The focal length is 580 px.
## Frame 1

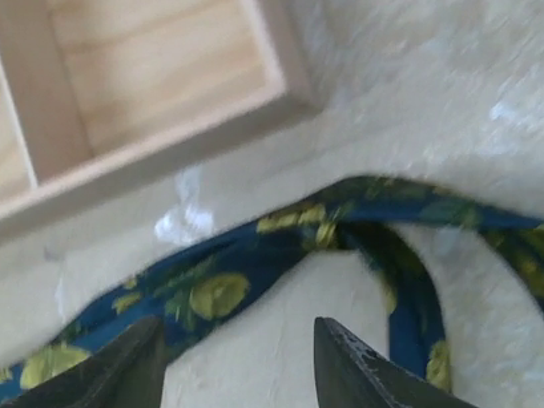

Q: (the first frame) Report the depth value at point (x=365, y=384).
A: 3.7 inches
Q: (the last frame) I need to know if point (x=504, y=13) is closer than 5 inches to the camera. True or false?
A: False
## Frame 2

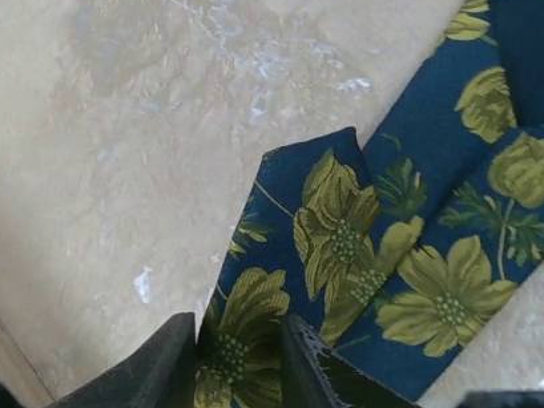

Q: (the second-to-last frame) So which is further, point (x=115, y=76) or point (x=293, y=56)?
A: Point (x=115, y=76)
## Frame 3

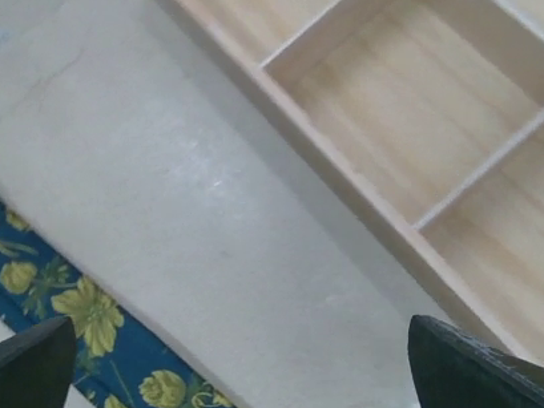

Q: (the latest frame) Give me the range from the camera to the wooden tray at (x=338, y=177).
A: 11.2 inches
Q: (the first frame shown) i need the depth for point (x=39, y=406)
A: 3.2 inches
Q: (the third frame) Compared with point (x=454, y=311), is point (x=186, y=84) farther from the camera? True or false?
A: True
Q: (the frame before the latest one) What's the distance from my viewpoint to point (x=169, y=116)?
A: 8.3 inches
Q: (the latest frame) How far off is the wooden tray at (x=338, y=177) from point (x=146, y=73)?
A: 5.6 inches
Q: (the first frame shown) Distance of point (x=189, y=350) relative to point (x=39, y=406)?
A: 7.4 inches
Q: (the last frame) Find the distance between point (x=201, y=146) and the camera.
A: 13.1 inches
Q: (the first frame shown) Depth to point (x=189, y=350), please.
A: 10.5 inches
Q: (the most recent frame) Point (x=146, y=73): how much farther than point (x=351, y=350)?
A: 1.8 inches
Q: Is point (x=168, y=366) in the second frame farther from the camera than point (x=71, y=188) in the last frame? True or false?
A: False
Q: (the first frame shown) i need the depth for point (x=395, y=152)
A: 9.2 inches
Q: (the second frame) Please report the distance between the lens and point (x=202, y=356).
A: 5.5 inches
